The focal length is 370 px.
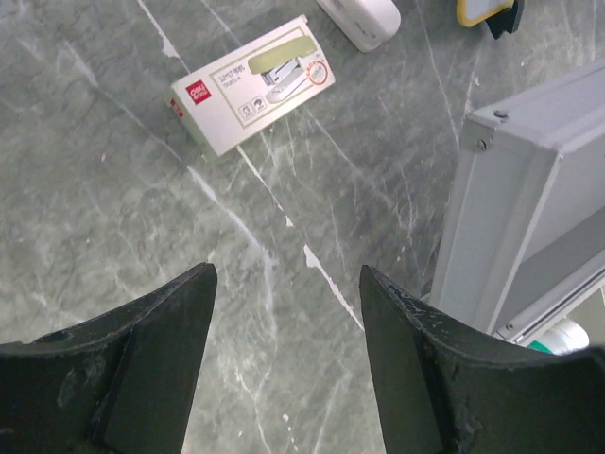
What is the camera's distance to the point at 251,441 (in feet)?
0.986

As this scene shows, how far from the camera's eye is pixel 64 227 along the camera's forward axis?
244mm

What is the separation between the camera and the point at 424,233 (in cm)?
36.5

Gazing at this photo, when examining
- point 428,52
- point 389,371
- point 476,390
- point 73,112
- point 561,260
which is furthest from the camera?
point 428,52

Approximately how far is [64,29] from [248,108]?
12.9 cm

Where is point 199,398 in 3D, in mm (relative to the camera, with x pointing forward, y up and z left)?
(283, -130, 78)

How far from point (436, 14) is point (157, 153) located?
0.302 metres

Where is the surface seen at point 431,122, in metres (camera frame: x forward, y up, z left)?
(0.365, 0.106, -0.129)

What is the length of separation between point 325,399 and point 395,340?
250mm

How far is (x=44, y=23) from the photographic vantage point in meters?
0.236

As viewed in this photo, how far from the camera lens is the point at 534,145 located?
138mm

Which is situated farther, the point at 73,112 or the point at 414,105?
the point at 414,105

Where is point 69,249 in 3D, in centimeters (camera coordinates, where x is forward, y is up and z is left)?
(24.5, -1.3, 15.5)

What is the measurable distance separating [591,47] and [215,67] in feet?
1.618

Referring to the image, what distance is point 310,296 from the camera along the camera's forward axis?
31.8cm

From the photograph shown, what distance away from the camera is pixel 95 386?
0.225ft

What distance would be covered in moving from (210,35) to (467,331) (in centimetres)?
27.7

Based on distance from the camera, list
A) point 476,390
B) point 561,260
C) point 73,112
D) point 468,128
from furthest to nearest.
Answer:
point 561,260 > point 73,112 > point 468,128 > point 476,390

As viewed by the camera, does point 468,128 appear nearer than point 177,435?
No

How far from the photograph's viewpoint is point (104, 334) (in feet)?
0.260

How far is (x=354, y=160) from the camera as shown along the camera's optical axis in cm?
33.0

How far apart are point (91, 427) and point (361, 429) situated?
1.072ft

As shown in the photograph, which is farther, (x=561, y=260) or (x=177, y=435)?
(x=561, y=260)
